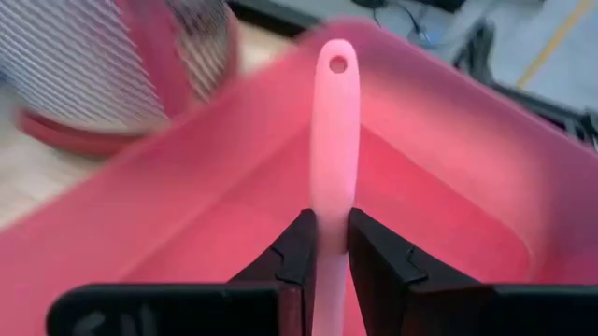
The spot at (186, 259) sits 6.7 inches from the camera.
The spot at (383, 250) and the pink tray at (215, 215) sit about 5.3 inches from each other.
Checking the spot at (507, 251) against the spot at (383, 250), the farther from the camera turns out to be the spot at (507, 251).
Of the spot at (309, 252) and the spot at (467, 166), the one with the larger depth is the spot at (467, 166).
